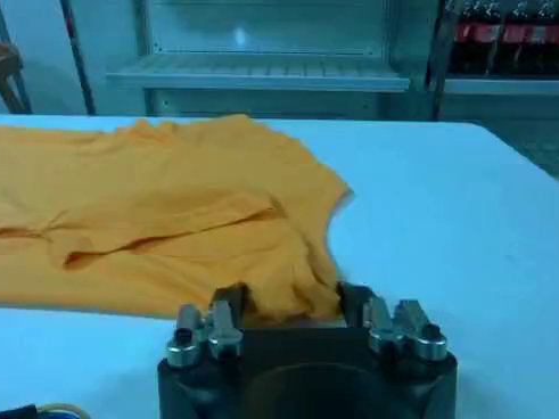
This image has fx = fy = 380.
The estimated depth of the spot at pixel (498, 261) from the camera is 28 cm.
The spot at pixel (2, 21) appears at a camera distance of 163 cm.
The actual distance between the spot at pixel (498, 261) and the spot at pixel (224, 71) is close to 102 cm.
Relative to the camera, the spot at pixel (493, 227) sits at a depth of 32 cm.
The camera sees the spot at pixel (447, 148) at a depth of 46 cm.
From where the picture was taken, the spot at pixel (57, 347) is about 20 cm away.
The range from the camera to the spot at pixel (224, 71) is 113 cm.
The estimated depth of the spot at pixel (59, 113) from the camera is 182 cm.
